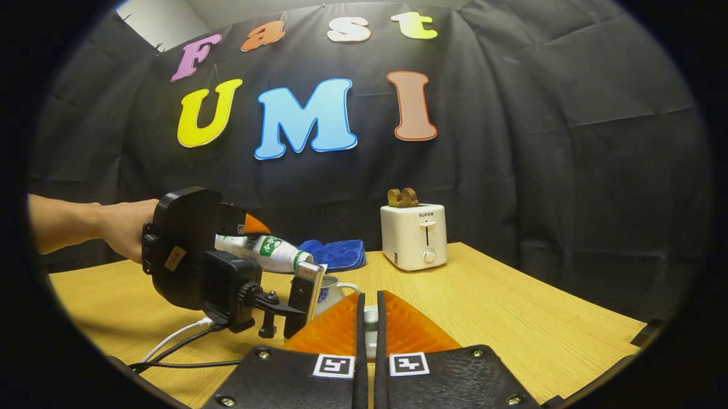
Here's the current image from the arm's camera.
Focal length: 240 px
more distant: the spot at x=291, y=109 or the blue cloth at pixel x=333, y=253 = spot at x=291, y=109
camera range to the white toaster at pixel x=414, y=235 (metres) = 0.501
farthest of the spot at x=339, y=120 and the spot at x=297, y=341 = spot at x=339, y=120
